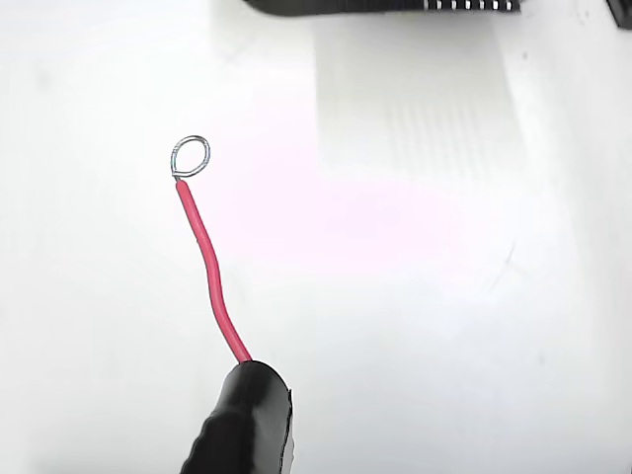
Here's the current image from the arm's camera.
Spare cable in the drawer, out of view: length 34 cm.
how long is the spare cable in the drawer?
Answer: 34 cm
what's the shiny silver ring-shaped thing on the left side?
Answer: It's the bare metal end of a wire, bent into a loop.
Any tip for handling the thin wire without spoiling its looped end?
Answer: Hold it by the insulation, don't squeeze the loop.
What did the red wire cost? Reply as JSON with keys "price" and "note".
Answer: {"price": null, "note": "can't tell the price from the photo"}
How far away from the viewer does the white tabletop at (x=444, y=295) sit?
Answer: about 10.4 inches
